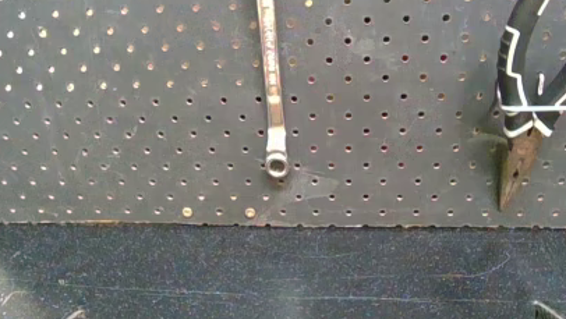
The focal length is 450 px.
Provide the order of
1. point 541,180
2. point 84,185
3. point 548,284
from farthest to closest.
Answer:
point 84,185 > point 541,180 > point 548,284

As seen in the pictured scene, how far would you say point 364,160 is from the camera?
1.116ft

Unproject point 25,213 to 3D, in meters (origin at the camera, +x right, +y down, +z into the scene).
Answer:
(-0.223, 0.047, 0.396)

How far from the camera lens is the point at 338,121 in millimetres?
332

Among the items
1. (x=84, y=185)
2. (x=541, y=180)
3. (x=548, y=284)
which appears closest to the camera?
(x=548, y=284)

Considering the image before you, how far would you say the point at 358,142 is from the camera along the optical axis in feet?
1.10

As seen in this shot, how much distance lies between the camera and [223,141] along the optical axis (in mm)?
349

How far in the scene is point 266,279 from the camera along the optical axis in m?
0.32

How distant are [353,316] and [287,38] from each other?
0.19 meters

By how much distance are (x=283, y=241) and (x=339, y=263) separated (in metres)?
0.05

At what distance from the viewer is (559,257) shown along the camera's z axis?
1.029 ft

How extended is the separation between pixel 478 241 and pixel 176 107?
250mm

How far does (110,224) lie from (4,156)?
0.333 feet

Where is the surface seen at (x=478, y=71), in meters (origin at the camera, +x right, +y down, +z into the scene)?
(0.135, -0.060, 0.306)

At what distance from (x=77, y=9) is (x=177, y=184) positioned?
0.483 feet

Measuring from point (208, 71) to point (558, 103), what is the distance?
0.773 ft

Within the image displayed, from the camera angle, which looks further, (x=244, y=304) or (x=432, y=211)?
(x=432, y=211)

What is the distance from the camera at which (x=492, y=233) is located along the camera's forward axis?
1.125ft

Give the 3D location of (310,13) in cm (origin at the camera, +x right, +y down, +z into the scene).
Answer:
(1.9, -9.9, 30.7)

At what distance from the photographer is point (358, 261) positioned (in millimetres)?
328

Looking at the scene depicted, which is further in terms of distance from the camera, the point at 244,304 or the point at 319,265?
the point at 319,265

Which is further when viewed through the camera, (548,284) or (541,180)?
(541,180)

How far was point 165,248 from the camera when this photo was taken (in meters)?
0.36
